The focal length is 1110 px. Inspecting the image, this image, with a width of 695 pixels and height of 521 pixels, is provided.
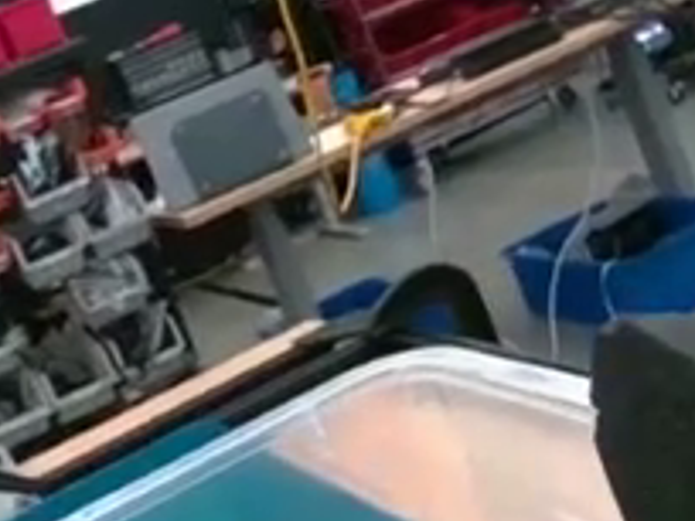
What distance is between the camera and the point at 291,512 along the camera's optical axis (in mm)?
377

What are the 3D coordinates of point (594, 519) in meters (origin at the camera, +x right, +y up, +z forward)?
(0.071, -0.077, 0.366)

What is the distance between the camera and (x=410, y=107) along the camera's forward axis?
2522mm

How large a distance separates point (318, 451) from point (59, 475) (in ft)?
1.508

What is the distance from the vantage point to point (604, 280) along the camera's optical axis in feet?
9.066

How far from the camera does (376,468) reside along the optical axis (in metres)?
0.384

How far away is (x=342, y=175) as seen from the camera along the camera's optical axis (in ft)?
8.042

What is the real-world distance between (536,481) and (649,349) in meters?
0.278

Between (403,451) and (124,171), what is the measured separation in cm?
202.7

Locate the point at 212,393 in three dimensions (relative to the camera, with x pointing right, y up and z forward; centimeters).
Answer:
(-10.6, -10.2, 86.7)

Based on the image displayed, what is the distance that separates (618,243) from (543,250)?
0.238 metres

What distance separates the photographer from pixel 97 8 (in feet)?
14.064

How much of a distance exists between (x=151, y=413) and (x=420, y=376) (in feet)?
1.812

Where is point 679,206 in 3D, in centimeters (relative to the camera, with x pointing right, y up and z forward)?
(78.2, 14.3, 292.0)

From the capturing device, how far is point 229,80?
7.732 ft

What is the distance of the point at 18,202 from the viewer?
2135 mm

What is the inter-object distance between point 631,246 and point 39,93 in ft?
5.022

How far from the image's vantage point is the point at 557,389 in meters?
0.356

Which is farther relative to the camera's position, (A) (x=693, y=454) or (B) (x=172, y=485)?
(B) (x=172, y=485)
